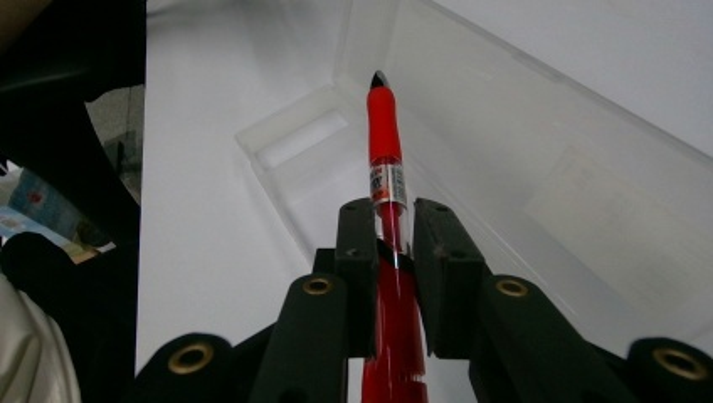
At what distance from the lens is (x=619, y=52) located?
0.748 ft

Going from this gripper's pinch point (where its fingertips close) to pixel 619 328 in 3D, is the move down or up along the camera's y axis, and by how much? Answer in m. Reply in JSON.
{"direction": "down", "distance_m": 0.043}

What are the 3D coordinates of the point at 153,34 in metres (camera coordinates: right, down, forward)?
(-0.198, -0.166, 0.357)

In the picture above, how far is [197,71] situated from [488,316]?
0.317 m

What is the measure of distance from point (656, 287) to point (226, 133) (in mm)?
248

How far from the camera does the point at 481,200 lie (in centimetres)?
18.2

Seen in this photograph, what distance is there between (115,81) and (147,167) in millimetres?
188

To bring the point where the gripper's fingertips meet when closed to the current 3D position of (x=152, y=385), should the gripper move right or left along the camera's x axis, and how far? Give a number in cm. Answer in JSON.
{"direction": "left", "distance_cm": 3.7}

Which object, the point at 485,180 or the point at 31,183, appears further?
the point at 31,183

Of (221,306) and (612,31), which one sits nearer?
(221,306)

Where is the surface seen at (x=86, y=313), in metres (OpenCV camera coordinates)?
(-0.216, 0.089, 0.292)

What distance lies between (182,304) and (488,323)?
0.173 metres

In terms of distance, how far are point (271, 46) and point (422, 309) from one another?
287mm

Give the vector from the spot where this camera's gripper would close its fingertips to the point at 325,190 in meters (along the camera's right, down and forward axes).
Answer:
(-0.026, -0.015, 0.100)

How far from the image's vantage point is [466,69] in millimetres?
191

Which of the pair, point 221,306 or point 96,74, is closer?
point 221,306

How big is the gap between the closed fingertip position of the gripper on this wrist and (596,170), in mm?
80

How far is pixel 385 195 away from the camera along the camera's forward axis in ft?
0.325

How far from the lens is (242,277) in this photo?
19.2 cm

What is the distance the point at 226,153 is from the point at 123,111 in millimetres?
1537

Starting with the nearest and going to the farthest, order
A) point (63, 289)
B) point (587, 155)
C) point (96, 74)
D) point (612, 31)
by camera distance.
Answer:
point (587, 155)
point (612, 31)
point (63, 289)
point (96, 74)

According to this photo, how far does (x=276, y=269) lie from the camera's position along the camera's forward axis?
19.0cm

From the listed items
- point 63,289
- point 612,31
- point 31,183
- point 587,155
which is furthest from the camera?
point 31,183

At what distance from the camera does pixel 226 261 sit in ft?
0.654

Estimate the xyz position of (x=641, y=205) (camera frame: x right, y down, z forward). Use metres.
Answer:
(0.093, 0.001, 0.117)

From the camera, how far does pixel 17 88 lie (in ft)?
1.037

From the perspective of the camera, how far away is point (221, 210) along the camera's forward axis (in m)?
0.219
